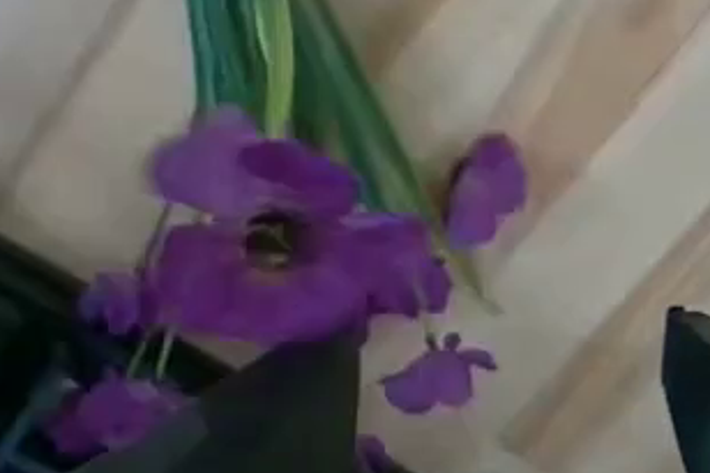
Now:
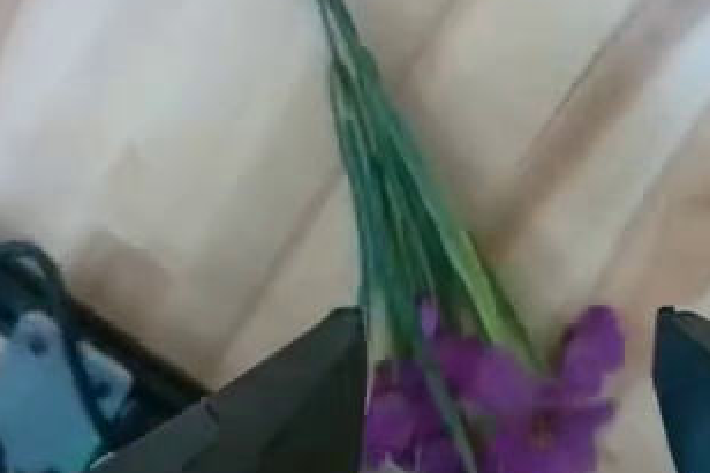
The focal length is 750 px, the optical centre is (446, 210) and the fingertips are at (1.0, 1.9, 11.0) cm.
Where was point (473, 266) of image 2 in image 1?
[352, 91]
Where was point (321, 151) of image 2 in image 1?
out of view
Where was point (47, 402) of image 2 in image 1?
out of view
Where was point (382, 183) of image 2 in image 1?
out of view
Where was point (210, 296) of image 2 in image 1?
out of view
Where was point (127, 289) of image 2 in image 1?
out of view
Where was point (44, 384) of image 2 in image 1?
out of view
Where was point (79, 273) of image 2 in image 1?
out of view
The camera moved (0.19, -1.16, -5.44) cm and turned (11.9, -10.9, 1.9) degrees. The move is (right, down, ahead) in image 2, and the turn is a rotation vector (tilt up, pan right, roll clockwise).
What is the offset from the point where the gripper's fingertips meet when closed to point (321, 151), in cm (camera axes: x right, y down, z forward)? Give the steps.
Match in image 1: out of view, so can't triangulate
Depth by eye: about 28.3 cm
Right of the camera = (x - centre x) * depth / focal length = (321 - 446) * 28.3 / 750 = -4.7 cm
Down from the camera = (y - centre y) * depth / focal length = (151 - 210) * 28.3 / 750 = -2.2 cm
From the fingertips = (right, down, depth) - fingertips = (-4.7, -2.2, 28.3) - (1.0, 1.9, 11.0) = (-5.7, -4.1, 17.3) cm
Would closing now pinch that exact spot? no
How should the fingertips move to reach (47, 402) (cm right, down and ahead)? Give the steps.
Match in image 1: out of view, so can't triangulate
Depth by eye: about 28.3 cm
Right of the camera: about -15.3 cm
Down from the camera: about 7.3 cm
From the fingertips = (right, down, depth) - fingertips = (-15.3, 7.3, 28.3) - (1.0, 1.9, 11.0) = (-16.3, 5.4, 17.3) cm
Would closing now pinch that exact spot? no
